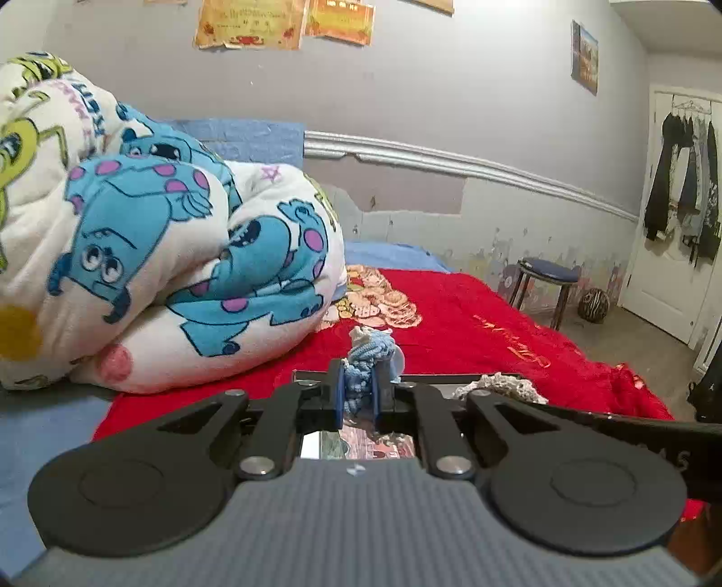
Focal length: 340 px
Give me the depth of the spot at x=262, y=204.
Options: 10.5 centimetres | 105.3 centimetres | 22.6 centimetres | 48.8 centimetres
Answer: 48.8 centimetres
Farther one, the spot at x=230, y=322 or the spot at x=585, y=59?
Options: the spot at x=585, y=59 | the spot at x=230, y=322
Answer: the spot at x=585, y=59
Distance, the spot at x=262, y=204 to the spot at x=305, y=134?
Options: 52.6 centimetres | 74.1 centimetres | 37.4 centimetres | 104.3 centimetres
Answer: 74.1 centimetres
